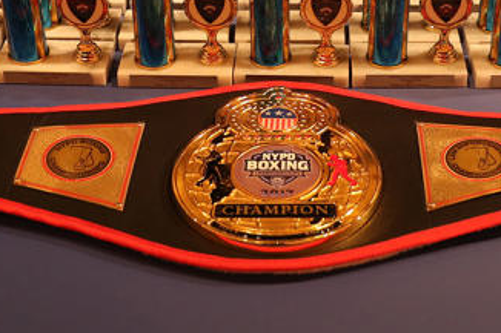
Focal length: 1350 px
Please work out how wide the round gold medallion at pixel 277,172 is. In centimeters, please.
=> Approximately 19.7cm.
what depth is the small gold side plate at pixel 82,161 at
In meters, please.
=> 1.307m.
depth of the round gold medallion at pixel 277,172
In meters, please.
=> 1.267m or so.
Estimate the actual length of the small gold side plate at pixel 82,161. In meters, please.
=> 0.113m.
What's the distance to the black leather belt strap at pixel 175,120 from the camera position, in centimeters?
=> I'd estimate 136.8cm.
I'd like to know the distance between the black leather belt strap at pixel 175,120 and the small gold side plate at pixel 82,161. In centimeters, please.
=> Close to 11.3cm.
